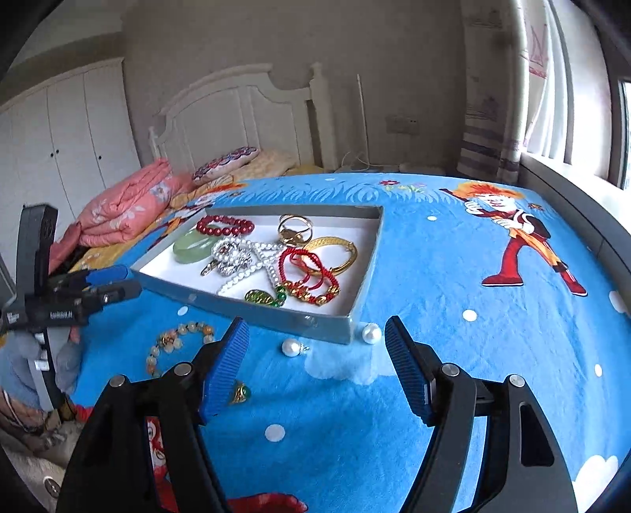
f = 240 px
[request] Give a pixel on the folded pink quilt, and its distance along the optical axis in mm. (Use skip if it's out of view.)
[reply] (122, 209), 845 millimetres
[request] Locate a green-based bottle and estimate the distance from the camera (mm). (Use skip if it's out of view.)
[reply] skip
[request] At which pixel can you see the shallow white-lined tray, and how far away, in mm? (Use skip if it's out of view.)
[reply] (275, 313), 171 millimetres
